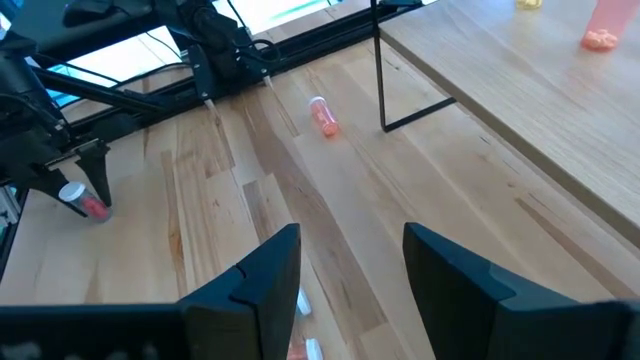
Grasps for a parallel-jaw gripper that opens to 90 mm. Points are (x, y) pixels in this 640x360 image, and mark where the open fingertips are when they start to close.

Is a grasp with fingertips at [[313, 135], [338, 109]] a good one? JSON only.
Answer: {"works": false, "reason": "slips"}

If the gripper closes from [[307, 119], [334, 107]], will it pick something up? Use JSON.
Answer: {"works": true}

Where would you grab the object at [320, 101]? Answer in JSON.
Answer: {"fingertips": [[307, 123], [337, 107]]}

